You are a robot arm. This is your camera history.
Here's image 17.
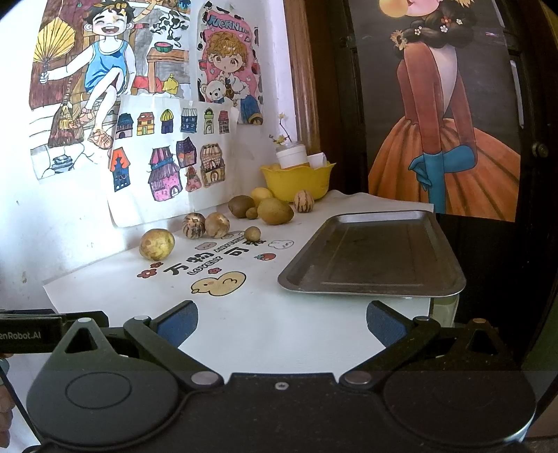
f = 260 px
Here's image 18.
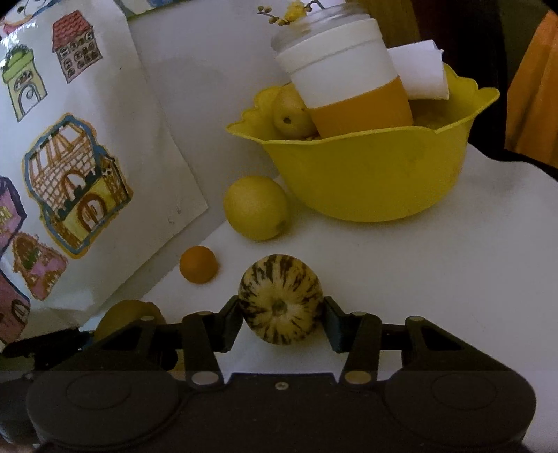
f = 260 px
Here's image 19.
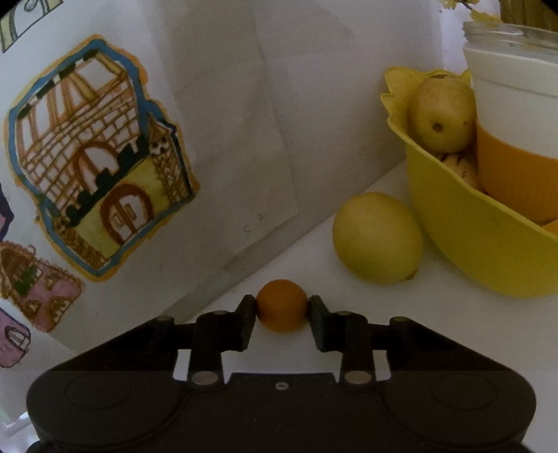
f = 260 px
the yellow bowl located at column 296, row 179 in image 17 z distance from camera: 26 inches.
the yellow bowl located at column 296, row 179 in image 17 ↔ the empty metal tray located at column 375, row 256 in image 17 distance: 15 inches.
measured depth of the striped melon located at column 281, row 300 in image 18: 5 inches.
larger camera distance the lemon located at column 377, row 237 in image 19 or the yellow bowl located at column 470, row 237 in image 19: The lemon.
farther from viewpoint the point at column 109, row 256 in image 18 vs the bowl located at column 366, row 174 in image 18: The point at column 109, row 256 in image 18.
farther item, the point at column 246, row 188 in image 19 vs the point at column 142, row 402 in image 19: The point at column 246, row 188 in image 19.
